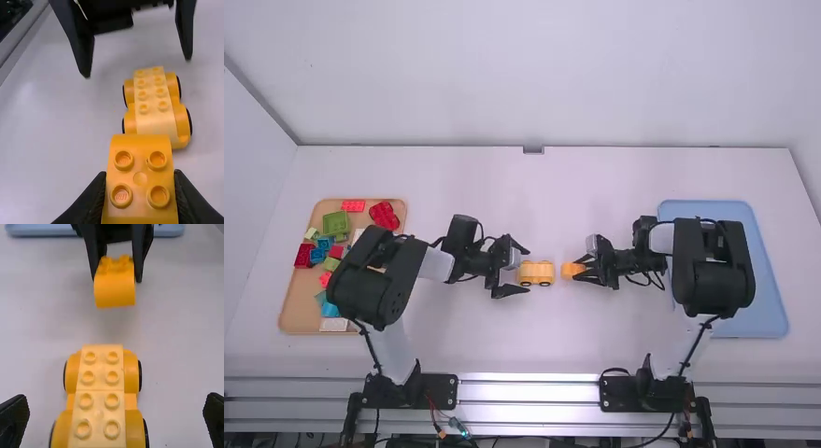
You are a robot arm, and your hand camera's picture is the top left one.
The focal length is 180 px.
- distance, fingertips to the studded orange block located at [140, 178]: 0.014 metres
